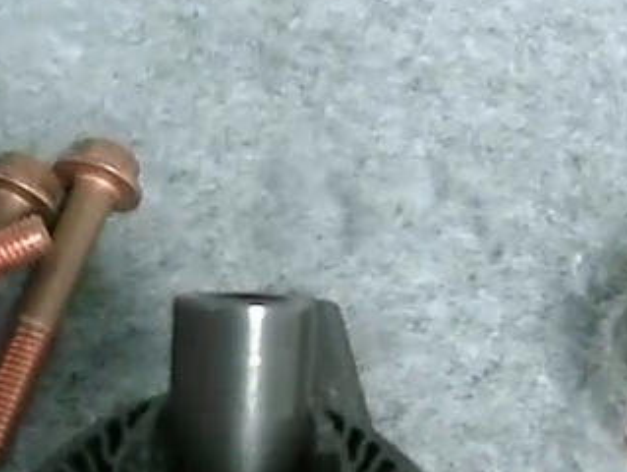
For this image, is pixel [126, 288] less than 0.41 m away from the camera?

yes

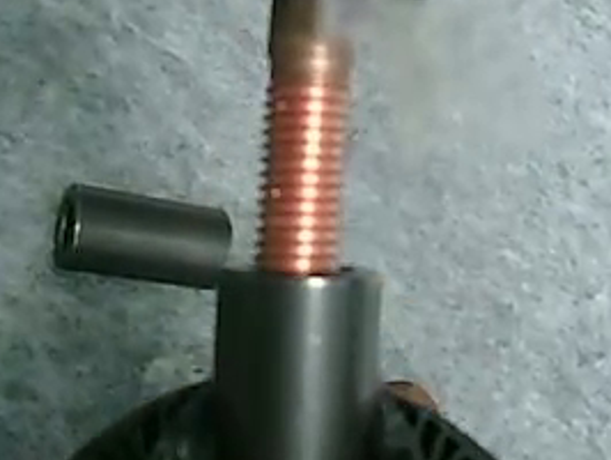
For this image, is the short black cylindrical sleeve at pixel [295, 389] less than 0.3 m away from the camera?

yes

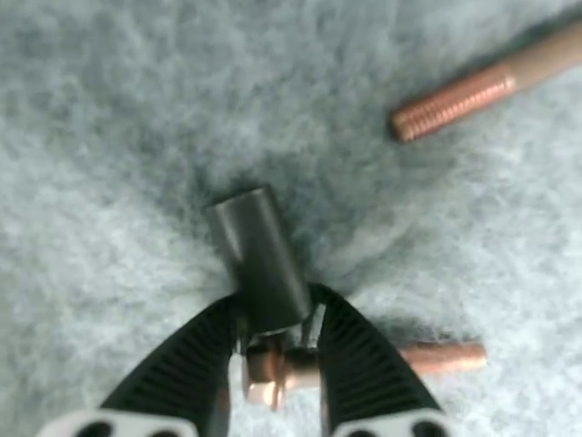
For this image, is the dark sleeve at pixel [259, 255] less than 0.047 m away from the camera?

no

